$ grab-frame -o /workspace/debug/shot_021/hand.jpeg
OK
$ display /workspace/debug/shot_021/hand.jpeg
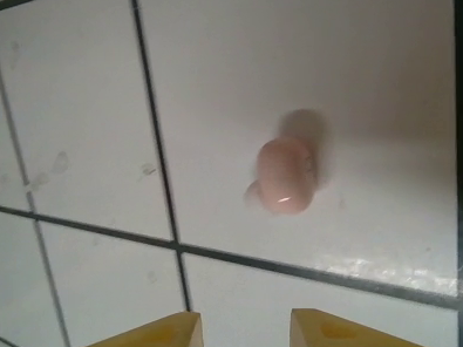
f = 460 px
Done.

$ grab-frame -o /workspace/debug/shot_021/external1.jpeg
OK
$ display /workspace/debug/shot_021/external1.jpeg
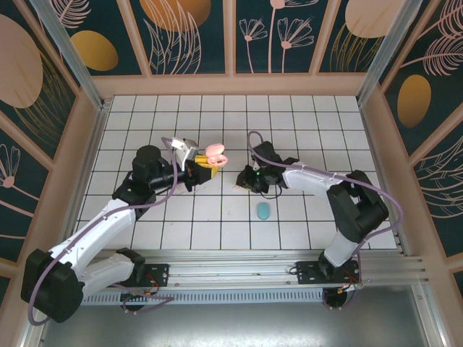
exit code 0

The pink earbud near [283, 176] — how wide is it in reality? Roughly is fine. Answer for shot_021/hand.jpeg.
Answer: 2 cm
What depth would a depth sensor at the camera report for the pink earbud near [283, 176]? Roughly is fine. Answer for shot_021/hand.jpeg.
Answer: 13 cm
